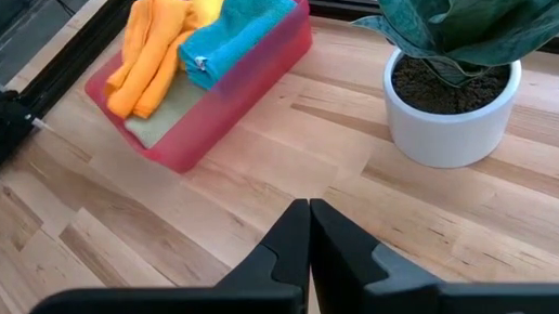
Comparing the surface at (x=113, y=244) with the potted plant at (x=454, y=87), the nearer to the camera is the potted plant at (x=454, y=87).
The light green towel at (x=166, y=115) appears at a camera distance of 0.407m.
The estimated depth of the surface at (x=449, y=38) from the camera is 0.218m.
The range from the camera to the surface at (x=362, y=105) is 0.373m.
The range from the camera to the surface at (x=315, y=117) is 0.386m.
